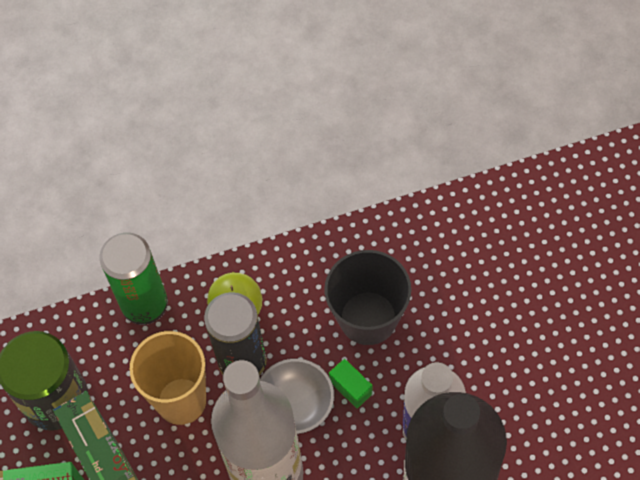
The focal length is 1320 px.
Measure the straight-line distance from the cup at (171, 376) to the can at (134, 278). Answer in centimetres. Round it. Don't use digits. thirteen centimetres
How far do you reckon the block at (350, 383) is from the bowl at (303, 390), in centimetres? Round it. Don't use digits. six centimetres
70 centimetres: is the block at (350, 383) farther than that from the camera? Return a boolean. true
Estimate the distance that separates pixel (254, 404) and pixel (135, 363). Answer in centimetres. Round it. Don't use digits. twenty-three centimetres
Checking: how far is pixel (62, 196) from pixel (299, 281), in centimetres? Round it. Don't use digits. one hundred nine centimetres
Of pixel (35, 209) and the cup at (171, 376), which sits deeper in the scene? pixel (35, 209)
